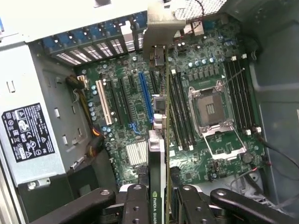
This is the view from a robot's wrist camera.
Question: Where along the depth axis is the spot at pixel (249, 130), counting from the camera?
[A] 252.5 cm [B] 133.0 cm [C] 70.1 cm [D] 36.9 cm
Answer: D

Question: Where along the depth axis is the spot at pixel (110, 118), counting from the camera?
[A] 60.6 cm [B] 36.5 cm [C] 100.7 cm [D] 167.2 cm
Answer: B

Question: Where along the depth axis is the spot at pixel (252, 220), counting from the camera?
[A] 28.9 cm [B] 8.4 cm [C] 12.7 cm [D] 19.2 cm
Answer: B

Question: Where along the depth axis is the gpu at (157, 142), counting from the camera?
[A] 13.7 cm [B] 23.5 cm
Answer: A

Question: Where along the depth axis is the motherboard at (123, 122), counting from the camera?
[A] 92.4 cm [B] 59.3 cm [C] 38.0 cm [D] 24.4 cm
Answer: C

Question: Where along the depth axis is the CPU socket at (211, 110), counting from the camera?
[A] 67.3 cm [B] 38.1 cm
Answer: B

